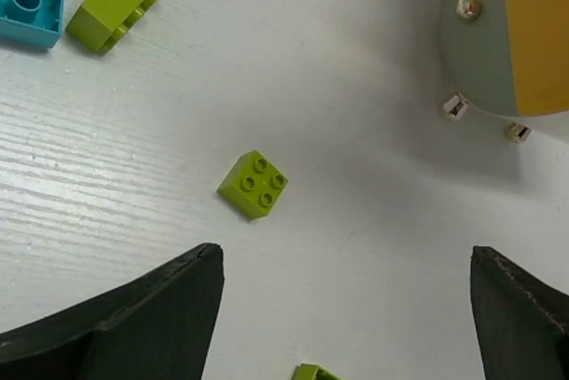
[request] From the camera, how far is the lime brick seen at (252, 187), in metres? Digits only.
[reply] 0.323
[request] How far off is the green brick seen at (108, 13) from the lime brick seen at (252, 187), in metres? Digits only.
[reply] 0.125
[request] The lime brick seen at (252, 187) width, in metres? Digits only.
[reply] 0.035
